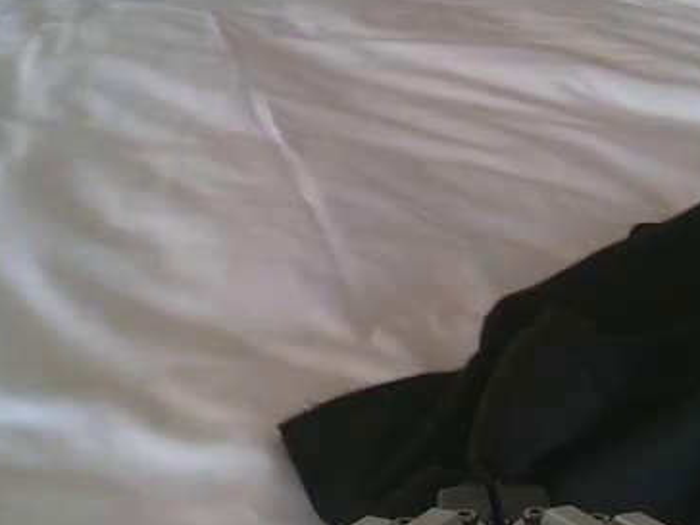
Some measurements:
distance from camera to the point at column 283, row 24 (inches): 39.0
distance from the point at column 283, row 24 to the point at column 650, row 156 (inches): 22.0
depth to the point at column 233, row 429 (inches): 12.4
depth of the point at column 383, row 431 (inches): 11.5
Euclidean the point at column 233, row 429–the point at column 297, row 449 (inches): 1.4
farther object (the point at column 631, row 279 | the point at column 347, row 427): point at column 631, row 279
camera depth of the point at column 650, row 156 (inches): 23.1
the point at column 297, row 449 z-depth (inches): 11.5
